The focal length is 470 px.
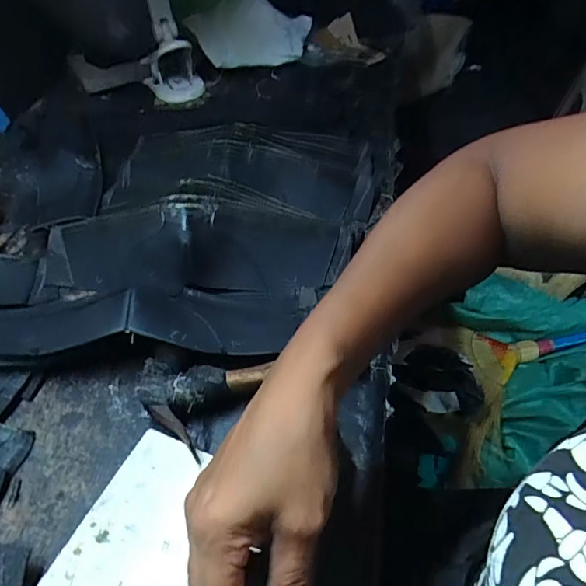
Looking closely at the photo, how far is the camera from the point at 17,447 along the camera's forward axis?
1.193 ft

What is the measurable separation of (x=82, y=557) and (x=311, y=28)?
0.882 meters

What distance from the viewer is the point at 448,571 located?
1.033 feet

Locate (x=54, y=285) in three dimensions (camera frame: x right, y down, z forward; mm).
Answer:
(-267, -7, 505)

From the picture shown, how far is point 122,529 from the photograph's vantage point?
11.94 inches

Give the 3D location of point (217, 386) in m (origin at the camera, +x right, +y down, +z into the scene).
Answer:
(-0.063, 0.078, 0.373)

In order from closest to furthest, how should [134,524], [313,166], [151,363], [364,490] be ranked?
1. [134,524]
2. [364,490]
3. [151,363]
4. [313,166]

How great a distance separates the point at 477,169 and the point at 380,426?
206mm

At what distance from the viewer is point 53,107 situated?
768mm

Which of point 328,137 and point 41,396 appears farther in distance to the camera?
point 328,137

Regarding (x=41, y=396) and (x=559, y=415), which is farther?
(x=559, y=415)

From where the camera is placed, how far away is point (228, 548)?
0.616 feet

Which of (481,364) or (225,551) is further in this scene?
(481,364)

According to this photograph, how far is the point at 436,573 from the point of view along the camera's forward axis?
0.317 m

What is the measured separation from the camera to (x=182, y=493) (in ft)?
1.052

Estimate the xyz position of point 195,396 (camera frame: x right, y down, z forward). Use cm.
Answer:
(-8.0, 8.5, 36.8)

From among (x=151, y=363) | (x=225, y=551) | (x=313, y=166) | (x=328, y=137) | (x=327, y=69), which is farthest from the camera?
(x=327, y=69)

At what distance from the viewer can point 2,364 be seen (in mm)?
395

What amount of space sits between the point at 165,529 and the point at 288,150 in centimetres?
46.8

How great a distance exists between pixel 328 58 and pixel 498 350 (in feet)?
2.215

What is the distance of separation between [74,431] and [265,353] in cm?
18.0

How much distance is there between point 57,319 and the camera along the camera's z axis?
0.434 m

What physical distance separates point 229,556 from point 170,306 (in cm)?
27.9
